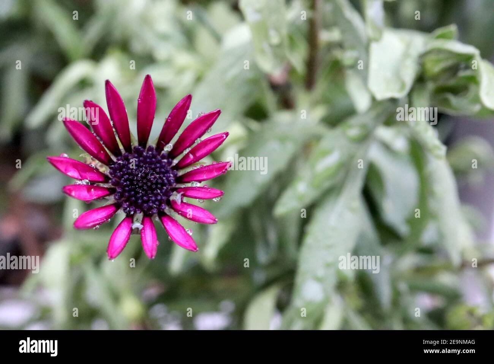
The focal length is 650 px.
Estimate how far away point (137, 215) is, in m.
0.149
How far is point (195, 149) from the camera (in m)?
0.149
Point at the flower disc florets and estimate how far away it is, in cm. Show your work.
Position in the image: (143, 181)
Edge pixels: (139, 213), (148, 146)
Size in pixels = √((148 − 139)² + (213 − 146)²) = 68 px
Actual size ≈ 1.6 cm
Depth = focal length × actual size ÷ size in pixels = 650 × 1.6 ÷ 68 = 15.3 cm
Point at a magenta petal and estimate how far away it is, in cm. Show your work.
Position in the image: (146, 110)
Edge pixels: (143, 147), (148, 75)
Size in pixels = √((148 − 143)² + (147 − 75)²) = 72 px
Actual size ≈ 1.6 cm
Depth = focal length × actual size ÷ size in pixels = 650 × 1.6 ÷ 72 = 14.4 cm
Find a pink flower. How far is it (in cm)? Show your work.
Position in the image: (142, 170)
Edge pixels: (64, 119), (216, 220)
Size in pixels = √((216 − 64)² + (220 − 119)²) = 182 px
Actual size ≈ 4.1 cm
Depth = focal length × actual size ÷ size in pixels = 650 × 4.1 ÷ 182 = 14.6 cm
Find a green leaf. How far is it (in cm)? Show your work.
Position in the image: (325, 251)
Edge pixels: (295, 327), (356, 165)
Size in pixels = √((356 − 295)² + (327 − 165)²) = 173 px
Actual size ≈ 5.4 cm
Depth = focal length × actual size ÷ size in pixels = 650 × 5.4 ÷ 173 = 20.3 cm
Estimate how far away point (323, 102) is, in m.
0.253
